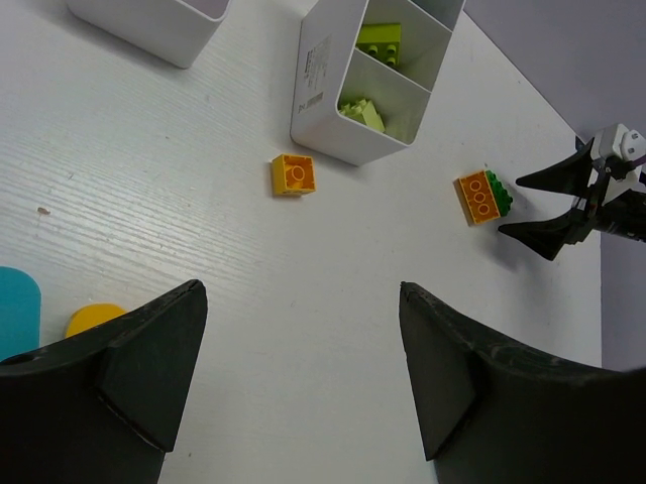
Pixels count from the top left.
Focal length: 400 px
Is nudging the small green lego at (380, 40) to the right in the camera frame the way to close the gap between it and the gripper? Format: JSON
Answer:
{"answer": "no"}
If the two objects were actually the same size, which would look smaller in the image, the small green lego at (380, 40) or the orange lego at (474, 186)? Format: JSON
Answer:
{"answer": "the orange lego"}
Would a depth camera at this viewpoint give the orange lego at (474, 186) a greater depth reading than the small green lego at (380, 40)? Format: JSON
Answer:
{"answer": "yes"}
